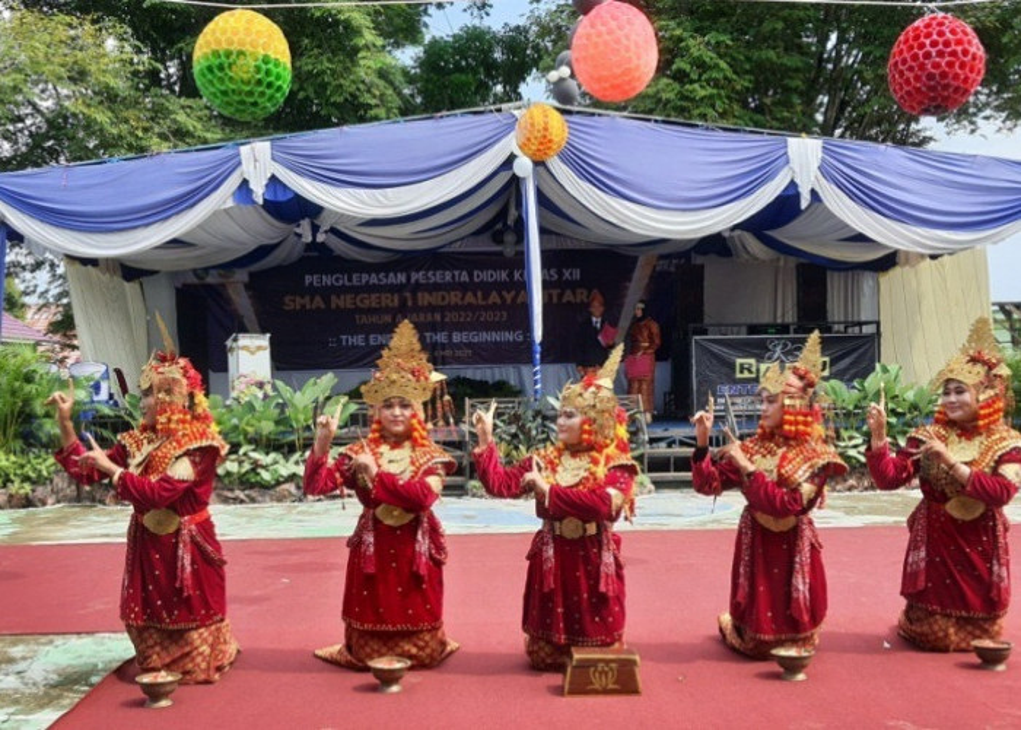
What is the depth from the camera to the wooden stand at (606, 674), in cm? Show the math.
Edges: (564, 672), (640, 671)
True span across the view ~ 28.3 cm
Span in pixels = sqrt((640 - 564)**2 + (672 - 671)**2) = 76 px
Focal length ~ 1020 px
Depth = focal length * true span / span in pixels = 1020 * 28.3 / 76 = 379.8 cm
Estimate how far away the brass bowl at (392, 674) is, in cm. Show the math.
Edges: (367, 665), (411, 665)
True span across the view ~ 16.7 cm
Span in pixels = 411 - 367 = 44 px
Depth = focal length * true span / span in pixels = 1020 * 16.7 / 44 = 387.1 cm
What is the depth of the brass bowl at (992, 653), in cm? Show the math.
Edges: (972, 649), (1012, 649)
True span across the view ~ 16.0 cm
Span in pixels = 1012 - 972 = 40 px
Depth = focal length * true span / span in pixels = 1020 * 16.0 / 40 = 408.0 cm
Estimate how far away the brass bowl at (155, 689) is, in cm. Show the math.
Edges: (135, 680), (180, 679)
True span across the view ~ 16.6 cm
Span in pixels = sqrt((180 - 135)**2 + (680 - 679)**2) = 45 px
Depth = focal length * true span / span in pixels = 1020 * 16.6 / 45 = 376.3 cm
